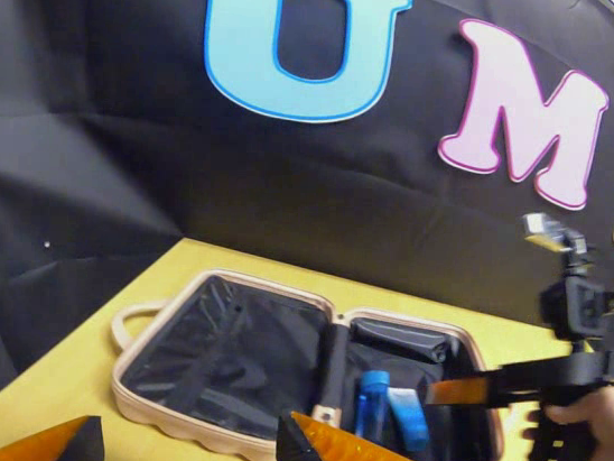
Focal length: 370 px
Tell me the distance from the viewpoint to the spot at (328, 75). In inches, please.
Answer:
approximately 20.5 in
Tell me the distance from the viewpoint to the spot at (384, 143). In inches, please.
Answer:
approximately 22.8 in
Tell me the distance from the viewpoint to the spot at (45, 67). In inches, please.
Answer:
approximately 19.5 in
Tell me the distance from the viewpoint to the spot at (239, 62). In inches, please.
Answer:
approximately 20.2 in
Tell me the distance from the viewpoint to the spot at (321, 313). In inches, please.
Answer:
approximately 22.2 in
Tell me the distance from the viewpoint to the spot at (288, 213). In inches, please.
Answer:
approximately 27.6 in
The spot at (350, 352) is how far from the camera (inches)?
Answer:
approximately 21.4 in
